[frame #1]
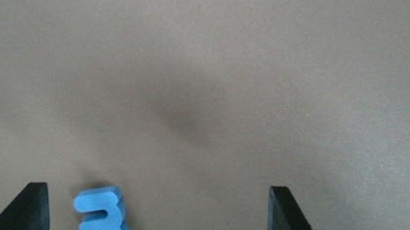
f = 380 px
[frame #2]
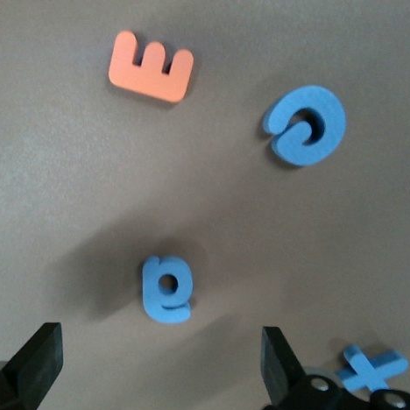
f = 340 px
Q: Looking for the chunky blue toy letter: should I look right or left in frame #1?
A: left
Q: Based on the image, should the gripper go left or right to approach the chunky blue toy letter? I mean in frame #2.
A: right
